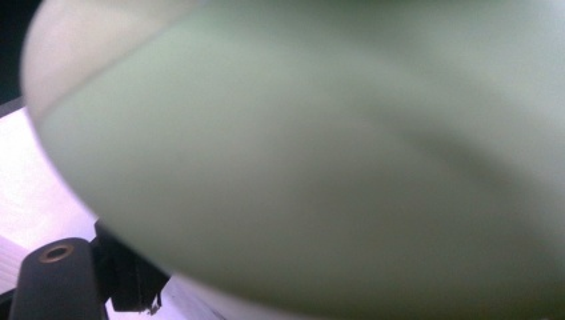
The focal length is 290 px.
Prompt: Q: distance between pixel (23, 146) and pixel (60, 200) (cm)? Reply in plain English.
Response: roughly 9.7 centimetres

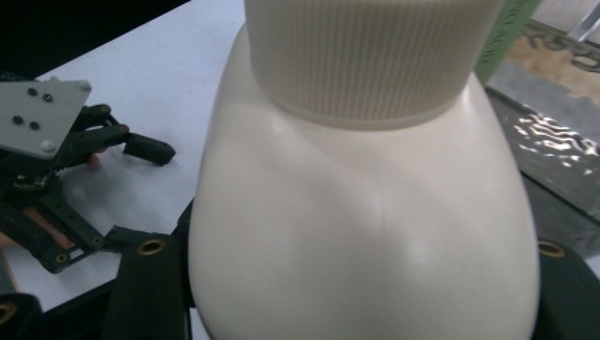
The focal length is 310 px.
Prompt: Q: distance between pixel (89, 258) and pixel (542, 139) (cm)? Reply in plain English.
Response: roughly 42.2 centimetres

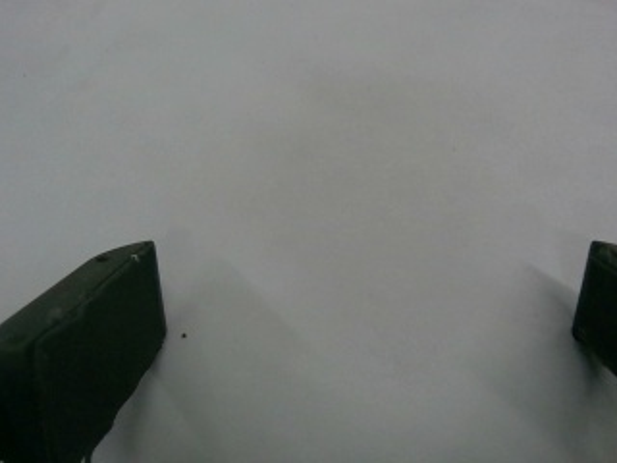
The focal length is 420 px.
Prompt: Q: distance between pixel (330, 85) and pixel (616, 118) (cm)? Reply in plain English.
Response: roughly 8.5 centimetres

